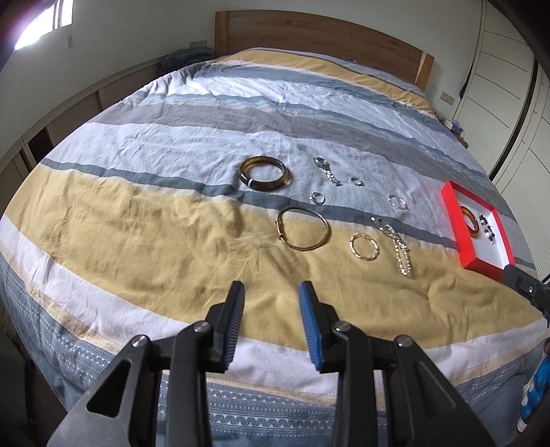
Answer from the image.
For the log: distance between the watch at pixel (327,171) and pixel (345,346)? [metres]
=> 0.318 m
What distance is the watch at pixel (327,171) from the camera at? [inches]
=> 13.5 in
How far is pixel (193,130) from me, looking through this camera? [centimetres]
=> 39.3 cm
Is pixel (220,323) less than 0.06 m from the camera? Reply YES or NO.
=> NO
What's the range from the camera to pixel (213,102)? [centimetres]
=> 51.9 cm
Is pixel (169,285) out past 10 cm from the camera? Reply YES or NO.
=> YES
